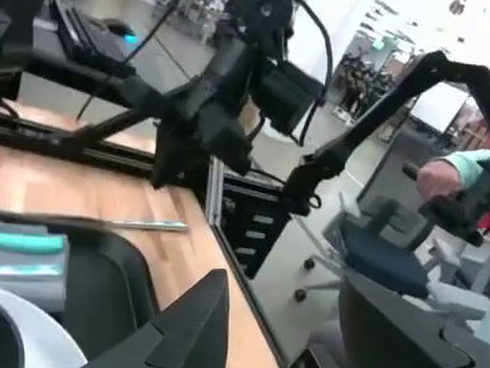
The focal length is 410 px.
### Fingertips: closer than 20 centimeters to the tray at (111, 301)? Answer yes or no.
No.

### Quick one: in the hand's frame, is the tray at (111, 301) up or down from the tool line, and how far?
Down: 18.8 centimeters.

